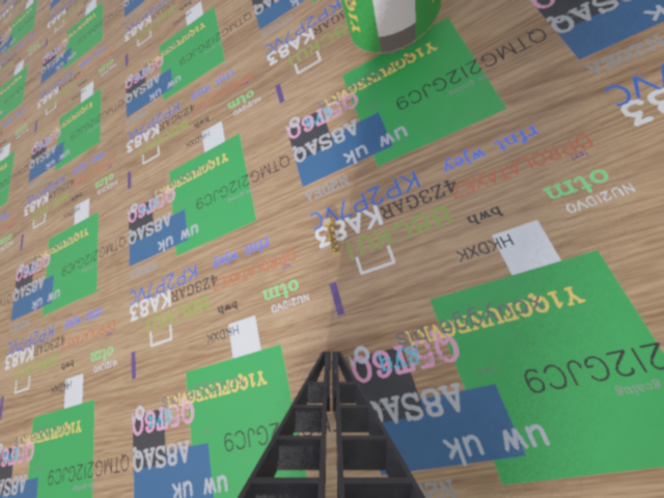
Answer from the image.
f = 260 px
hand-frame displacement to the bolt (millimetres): 0 right, then 69 up, then 26 forward
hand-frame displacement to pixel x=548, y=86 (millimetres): 125 right, then 155 up, then 22 forward
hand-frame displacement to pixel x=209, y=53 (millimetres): 125 left, then 242 up, then 152 forward
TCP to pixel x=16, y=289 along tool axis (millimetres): 136
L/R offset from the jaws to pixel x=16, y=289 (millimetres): 350 left
